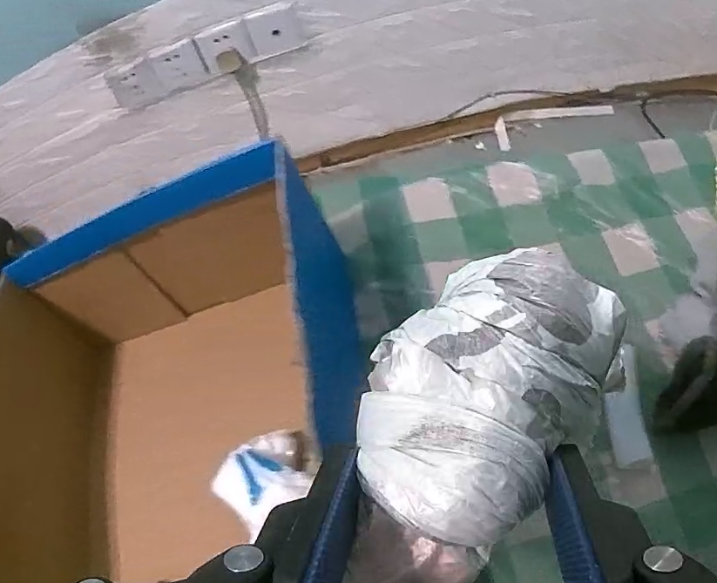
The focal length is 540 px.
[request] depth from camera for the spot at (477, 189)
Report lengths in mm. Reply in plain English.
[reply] The camera sees the spot at (477, 189) at a depth of 350 mm.
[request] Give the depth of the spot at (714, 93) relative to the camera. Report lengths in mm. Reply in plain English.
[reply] In this image, the depth of the spot at (714, 93) is roughly 844 mm.
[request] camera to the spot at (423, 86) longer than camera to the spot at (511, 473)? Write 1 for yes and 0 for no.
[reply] 1
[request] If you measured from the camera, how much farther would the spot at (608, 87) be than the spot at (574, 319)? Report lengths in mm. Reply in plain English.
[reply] The front-to-back separation from the spot at (574, 319) back to the spot at (608, 87) is 754 mm.
